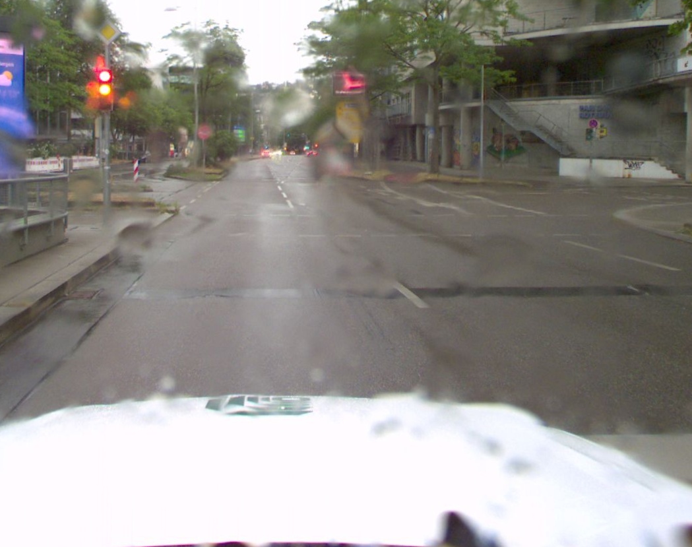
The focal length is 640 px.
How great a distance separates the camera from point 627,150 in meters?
39.8

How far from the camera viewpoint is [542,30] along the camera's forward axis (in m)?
39.8

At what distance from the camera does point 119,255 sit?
959 cm

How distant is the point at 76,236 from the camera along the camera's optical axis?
1035 cm

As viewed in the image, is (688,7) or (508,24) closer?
(688,7)

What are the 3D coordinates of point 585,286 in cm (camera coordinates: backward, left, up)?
(-804, -269, -8)

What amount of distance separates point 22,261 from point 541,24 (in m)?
41.0

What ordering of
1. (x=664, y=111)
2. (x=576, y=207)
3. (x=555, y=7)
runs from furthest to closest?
(x=555, y=7) → (x=664, y=111) → (x=576, y=207)

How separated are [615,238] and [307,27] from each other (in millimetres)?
35384

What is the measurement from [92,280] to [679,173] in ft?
117

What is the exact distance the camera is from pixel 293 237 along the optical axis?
12133mm

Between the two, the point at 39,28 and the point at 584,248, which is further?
the point at 39,28

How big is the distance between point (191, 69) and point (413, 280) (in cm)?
4337

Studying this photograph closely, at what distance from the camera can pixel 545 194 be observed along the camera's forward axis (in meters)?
25.7

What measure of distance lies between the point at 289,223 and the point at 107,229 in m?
4.51

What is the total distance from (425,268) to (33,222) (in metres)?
5.44

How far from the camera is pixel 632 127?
39385 mm

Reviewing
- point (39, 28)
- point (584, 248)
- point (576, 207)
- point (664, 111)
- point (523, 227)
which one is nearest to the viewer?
point (584, 248)

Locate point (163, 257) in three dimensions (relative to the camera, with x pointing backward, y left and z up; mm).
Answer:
(-9575, 2800, 223)

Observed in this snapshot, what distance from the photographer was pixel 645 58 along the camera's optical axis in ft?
134

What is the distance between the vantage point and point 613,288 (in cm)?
787

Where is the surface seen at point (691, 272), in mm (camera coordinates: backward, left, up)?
(-9134, -4348, 107)

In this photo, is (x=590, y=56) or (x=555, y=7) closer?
(x=555, y=7)
